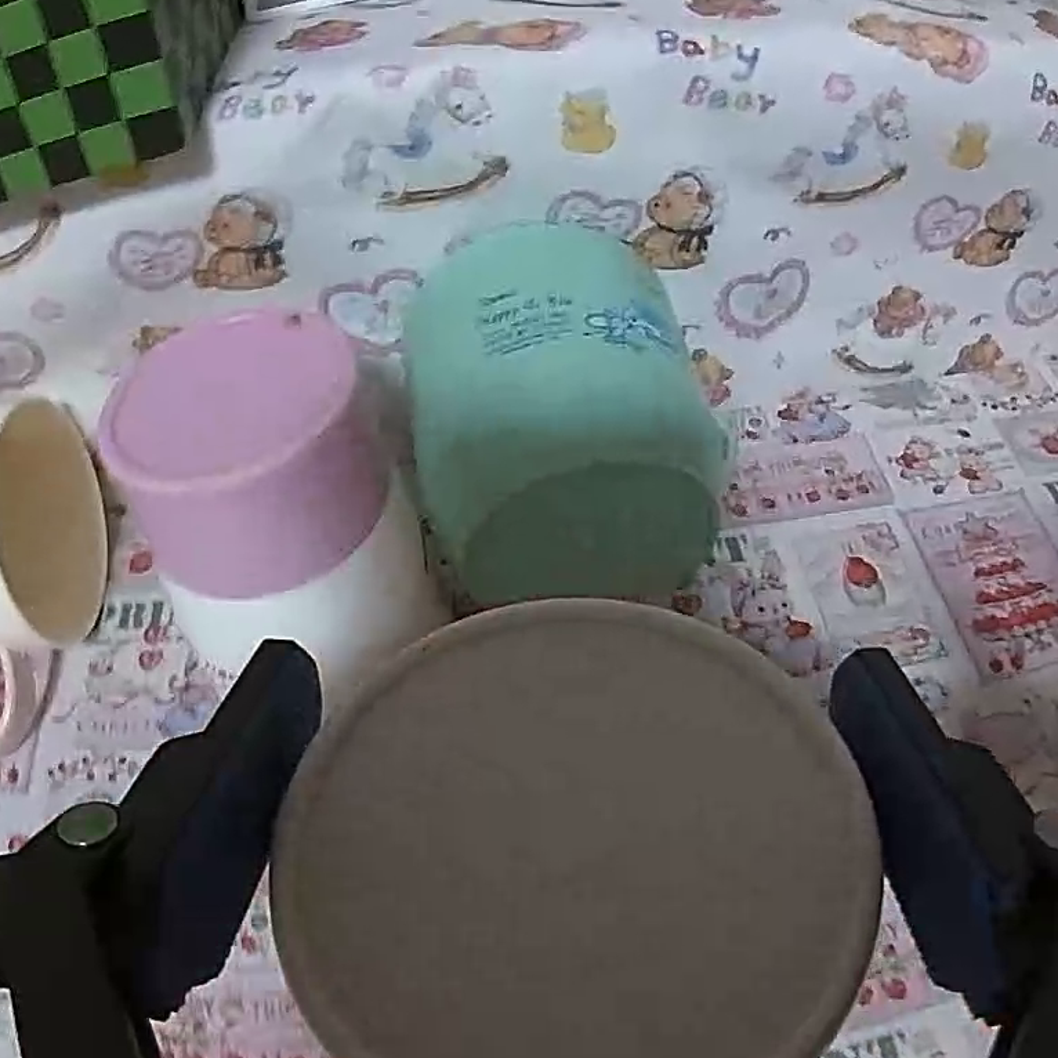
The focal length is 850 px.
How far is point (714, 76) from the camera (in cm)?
22.7
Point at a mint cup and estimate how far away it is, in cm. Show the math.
Pixel: (568, 435)
Endpoints: (413, 429), (703, 396)
Span in pixels = sqrt((703 - 413)^2 + (429 - 396)^2) = 292 px
Real span: about 7.8 cm
Distance from the camera = focal length * real span / span in pixels = 850 * 7.8 / 292 = 22.7 cm
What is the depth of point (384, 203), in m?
0.24
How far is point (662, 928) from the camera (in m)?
0.08
